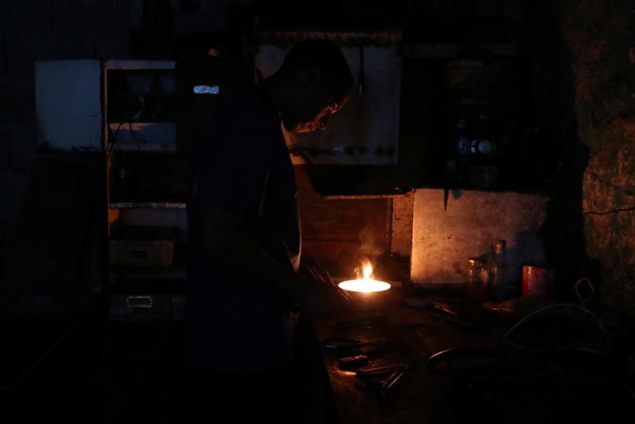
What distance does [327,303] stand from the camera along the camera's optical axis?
5.09 feet

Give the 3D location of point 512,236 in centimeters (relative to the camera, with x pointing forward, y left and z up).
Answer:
(261, -91, -11)

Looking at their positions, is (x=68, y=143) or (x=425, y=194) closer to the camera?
(x=425, y=194)

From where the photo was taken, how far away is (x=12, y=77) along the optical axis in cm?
331

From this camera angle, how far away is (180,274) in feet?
9.71

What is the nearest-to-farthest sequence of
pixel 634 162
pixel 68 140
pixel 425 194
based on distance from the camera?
pixel 634 162 < pixel 425 194 < pixel 68 140

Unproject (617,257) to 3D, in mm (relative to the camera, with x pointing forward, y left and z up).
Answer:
(2139, -1147, -174)

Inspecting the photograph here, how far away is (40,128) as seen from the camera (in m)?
3.12

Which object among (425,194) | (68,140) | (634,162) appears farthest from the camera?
(68,140)

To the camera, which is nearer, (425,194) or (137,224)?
(425,194)

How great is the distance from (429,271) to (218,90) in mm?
1363

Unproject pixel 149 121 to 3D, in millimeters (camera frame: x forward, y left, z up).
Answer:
(2977, 897, 479)

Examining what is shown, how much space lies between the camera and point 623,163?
210 centimetres

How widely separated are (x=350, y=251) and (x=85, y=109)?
1661 millimetres

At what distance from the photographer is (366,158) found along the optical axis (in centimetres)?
285

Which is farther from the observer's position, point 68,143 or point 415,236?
point 68,143

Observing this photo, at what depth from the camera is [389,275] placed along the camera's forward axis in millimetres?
2723

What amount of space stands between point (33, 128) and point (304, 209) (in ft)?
5.75

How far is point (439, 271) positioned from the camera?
2.60 meters

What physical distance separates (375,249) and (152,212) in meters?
1.30

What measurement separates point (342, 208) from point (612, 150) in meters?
1.31

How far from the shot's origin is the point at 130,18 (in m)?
3.29

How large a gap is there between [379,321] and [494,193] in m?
0.95
